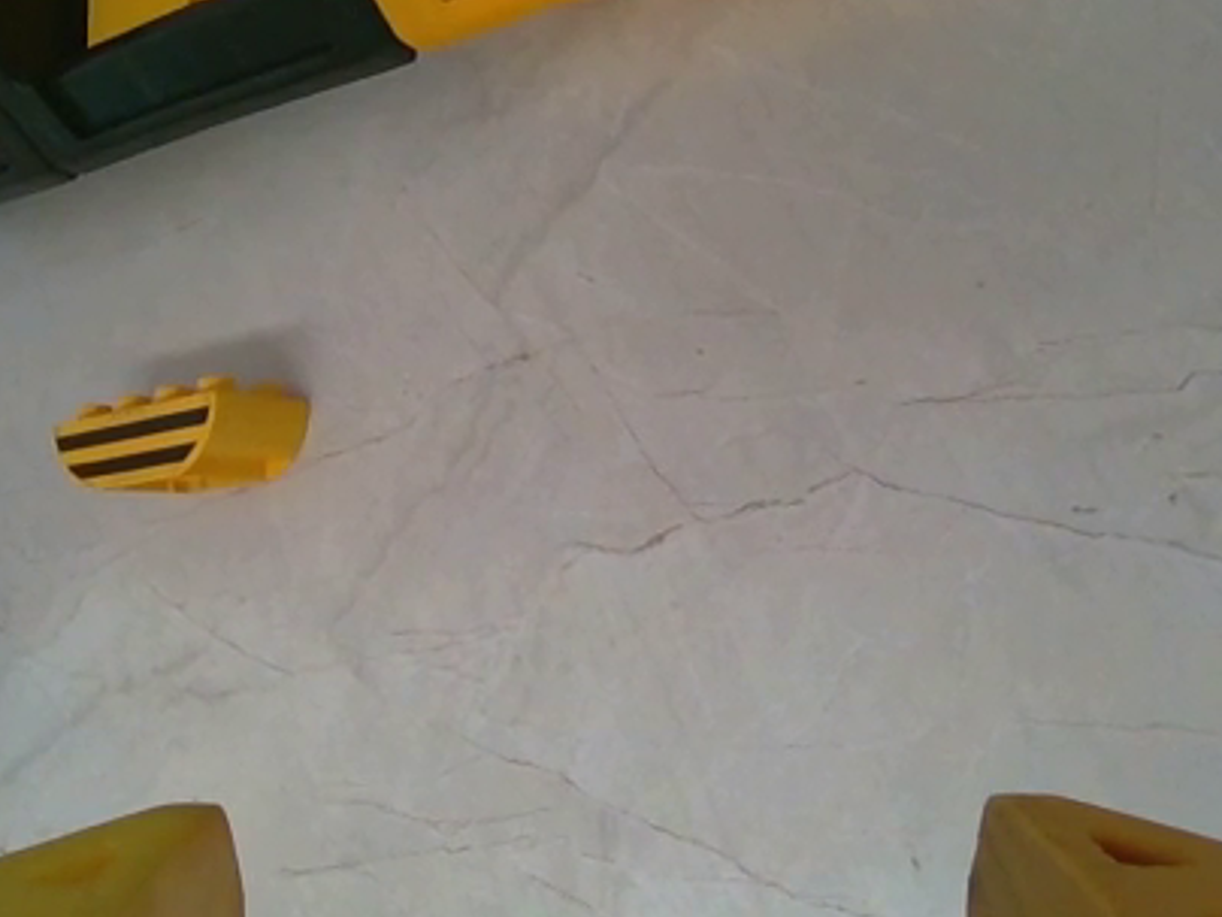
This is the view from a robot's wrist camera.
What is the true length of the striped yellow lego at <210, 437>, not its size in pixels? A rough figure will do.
~7 cm
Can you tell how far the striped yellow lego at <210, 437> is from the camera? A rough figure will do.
~28 cm
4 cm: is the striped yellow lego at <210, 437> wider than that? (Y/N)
N
